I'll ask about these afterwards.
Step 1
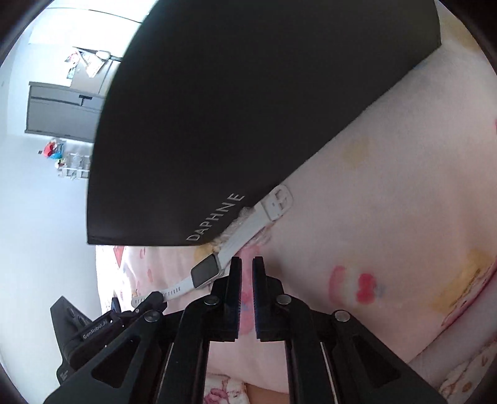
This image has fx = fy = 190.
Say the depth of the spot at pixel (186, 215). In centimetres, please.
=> approx. 11.6 centimetres
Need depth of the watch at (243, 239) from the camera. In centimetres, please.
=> approx. 13.6 centimetres
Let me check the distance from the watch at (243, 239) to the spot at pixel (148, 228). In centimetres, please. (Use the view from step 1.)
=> approx. 6.6 centimetres
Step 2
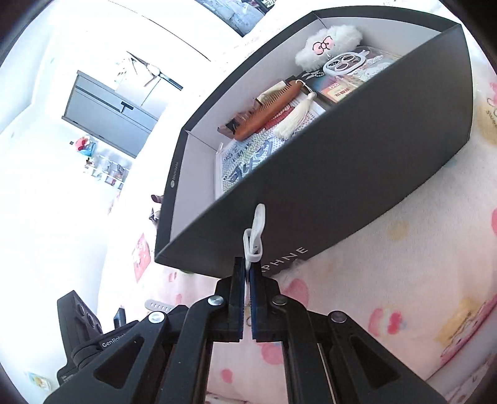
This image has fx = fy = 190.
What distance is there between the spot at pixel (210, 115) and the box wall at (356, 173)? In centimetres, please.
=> approx. 25.5 centimetres
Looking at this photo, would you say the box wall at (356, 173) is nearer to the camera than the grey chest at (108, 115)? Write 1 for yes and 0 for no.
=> 1
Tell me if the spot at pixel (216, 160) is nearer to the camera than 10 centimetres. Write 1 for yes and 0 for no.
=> 0
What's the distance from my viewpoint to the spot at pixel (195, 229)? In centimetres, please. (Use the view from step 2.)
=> approx. 11.3 centimetres
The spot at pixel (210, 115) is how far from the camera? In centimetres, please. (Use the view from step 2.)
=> approx. 27.1 centimetres
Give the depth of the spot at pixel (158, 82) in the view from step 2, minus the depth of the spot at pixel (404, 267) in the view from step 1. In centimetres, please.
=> 144.4 centimetres
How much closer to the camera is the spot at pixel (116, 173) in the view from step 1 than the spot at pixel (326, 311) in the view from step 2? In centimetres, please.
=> 4.2 centimetres
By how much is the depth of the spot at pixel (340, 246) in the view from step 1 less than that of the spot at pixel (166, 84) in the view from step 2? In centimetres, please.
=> 145.8 centimetres
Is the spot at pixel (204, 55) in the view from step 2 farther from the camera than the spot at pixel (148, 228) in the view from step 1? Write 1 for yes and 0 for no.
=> 1
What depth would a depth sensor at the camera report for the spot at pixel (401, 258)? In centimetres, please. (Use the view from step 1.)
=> approx. 6.4 centimetres
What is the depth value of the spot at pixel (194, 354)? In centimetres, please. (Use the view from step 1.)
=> approx. 4.5 centimetres
